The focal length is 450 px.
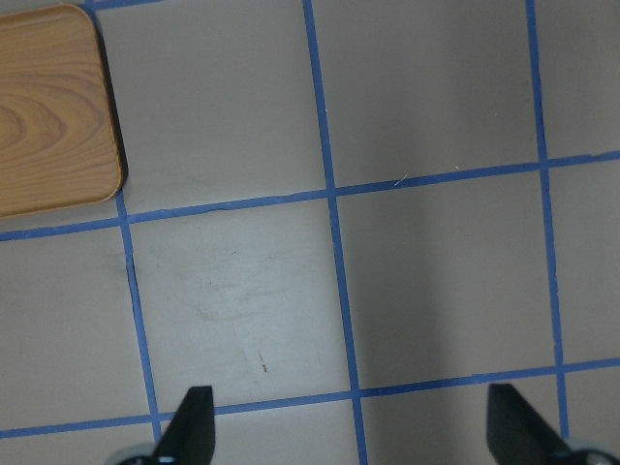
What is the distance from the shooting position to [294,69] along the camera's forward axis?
1.645ft

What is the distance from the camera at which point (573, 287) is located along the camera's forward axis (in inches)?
20.35

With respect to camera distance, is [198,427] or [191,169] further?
[191,169]

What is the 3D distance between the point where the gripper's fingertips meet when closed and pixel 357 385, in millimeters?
392

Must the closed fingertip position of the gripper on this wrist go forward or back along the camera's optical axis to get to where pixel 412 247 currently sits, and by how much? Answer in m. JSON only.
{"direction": "forward", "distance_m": 0.356}

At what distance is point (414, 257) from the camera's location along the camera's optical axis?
0.517 meters

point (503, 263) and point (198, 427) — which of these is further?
point (503, 263)

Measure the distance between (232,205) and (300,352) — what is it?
189 mm

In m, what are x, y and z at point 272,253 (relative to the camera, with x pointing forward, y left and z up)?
(0.519, 0.048, -0.025)

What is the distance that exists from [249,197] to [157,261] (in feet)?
0.431

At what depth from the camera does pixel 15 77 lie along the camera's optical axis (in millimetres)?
504

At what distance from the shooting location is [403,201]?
1.679ft

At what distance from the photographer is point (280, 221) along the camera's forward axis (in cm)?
51.6

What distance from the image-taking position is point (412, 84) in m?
0.501

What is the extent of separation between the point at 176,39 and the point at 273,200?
20.9 cm

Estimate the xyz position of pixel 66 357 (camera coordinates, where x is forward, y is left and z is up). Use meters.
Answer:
(0.533, 0.295, -0.151)

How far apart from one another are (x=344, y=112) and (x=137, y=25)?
251 millimetres

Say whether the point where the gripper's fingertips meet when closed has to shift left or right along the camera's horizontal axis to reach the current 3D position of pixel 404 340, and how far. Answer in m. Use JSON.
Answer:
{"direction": "right", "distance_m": 0.094}

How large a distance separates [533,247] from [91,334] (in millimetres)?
526

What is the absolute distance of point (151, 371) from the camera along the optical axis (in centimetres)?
53.3

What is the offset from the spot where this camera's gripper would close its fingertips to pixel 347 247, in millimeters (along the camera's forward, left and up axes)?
(357, -26, 40)

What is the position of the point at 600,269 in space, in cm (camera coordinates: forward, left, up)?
(51.5, -33.0, -4.4)

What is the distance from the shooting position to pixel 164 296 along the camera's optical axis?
52.5 cm

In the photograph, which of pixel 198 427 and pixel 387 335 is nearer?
pixel 198 427

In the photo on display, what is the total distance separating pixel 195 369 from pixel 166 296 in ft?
0.306
